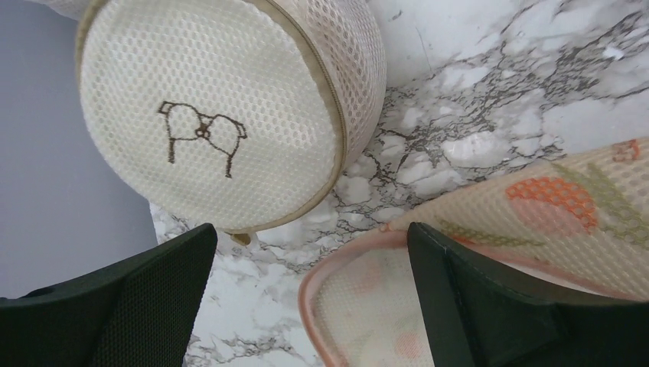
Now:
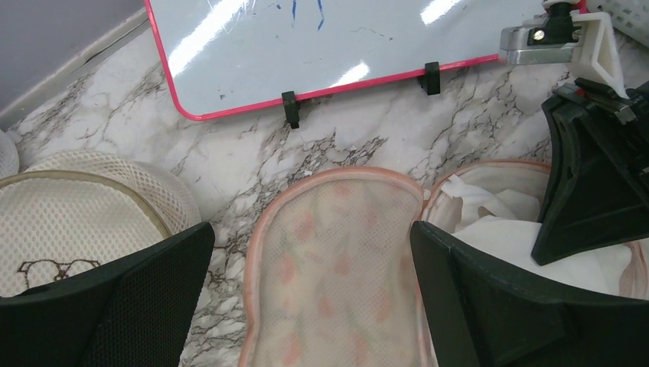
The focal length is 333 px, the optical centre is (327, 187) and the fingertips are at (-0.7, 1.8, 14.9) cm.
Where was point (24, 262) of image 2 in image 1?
[164, 102]
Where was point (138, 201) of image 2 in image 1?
[304, 51]
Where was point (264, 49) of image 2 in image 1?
out of view
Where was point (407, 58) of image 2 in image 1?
out of view
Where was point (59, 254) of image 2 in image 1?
[201, 101]
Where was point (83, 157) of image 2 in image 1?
out of view
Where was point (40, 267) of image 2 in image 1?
[181, 113]
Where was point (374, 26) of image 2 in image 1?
out of view
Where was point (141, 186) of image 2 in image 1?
[314, 17]
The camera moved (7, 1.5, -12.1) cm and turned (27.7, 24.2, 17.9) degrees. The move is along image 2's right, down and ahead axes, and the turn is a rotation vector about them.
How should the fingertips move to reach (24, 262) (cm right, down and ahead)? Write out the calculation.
In image 1: (164, 102)
Lens distortion: small
With the camera's turn undone = (164, 102) rotated by (-27.7, -24.2, -17.9) degrees = (-87, 377)
Parallax in y = 377 - 262 = 115 px
Pixels from centre = 377 - 187 = 190 px
Depth = (focal length · move down - pixels from centre · move ahead) / parallax = (333 · 1.5 - 190 · (-12.1)) / 115 = (499.5 - (-2299)) / 115 = 2798.5 / 115 = 24.3 cm
Right of the camera ≈ -22.4 cm
Down from the camera ≈ 5.5 cm
Offset = (right, down, depth) - fingertips = (-22.4, 5.5, 24.3) - (-0.7, 1.8, 14.9) = (-21.7, 3.7, 9.4) cm
Would closing now pinch that exact spot? no
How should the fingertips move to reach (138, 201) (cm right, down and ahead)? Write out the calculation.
In image 1: (304, 51)
Lens distortion: small
With the camera's turn undone = (304, 51) rotated by (-27.7, -24.2, -17.9) degrees = (136, 250)
Parallax in y = 250 - 201 = 49 px
Pixels from centre = 250 - 187 = 63 px
Depth = (focal length · move down - pixels from centre · move ahead) / parallax = (333 · 1.5 - 63 · (-12.1)) / 49 = (499.5 - (-762.3)) / 49 = 1261.8 / 49 = 25.8 cm
Right of the camera ≈ -14.9 cm
Down from the camera ≈ 1.1 cm
Offset = (right, down, depth) - fingertips = (-14.9, 1.1, 25.8) - (-0.7, 1.8, 14.9) = (-14.2, -0.7, 10.9) cm
Would closing now pinch that exact spot? no
